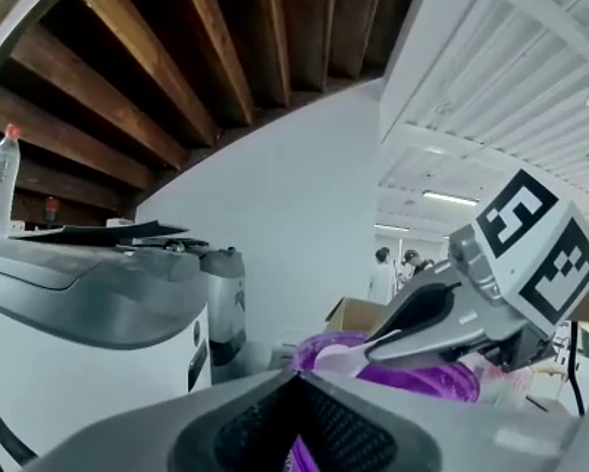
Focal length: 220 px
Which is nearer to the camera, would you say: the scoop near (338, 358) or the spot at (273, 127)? the scoop near (338, 358)
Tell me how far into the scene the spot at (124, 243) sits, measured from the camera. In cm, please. approx. 36.1 centimeters
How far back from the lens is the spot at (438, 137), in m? approx. 2.047 meters
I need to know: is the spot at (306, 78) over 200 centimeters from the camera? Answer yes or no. no
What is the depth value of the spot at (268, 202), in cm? approx. 141.2 centimeters
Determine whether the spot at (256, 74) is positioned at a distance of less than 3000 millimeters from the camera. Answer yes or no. yes
